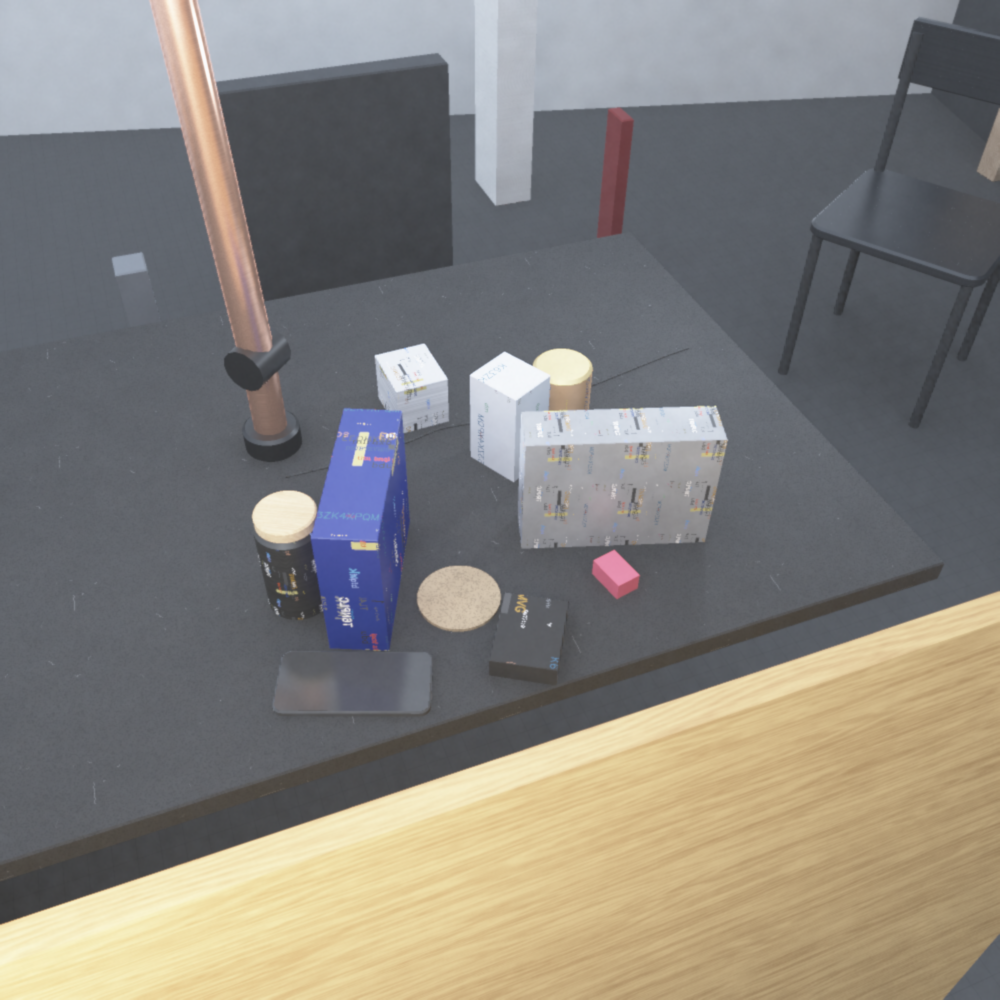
More than 200cm between the camera and the box at 413,387? Return a boolean.
Answer: False
Depth of the jar at 288,553 from the viewer (centimetres)? Tell me briefly.
Answer: The depth at the jar at 288,553 is 100.6cm.
Compute the depth of the spot at 322,562 in camera coordinates. Give it in centimetres. Use a full sentence.
Answer: In camera coordinates, the spot at 322,562 has a depth of 96.5cm.
What distance is the spot at 386,69 from the camera at (centimetres)? Tell me briefly.
Answer: Measured from the camera, the spot at 386,69 is 242.1cm away.
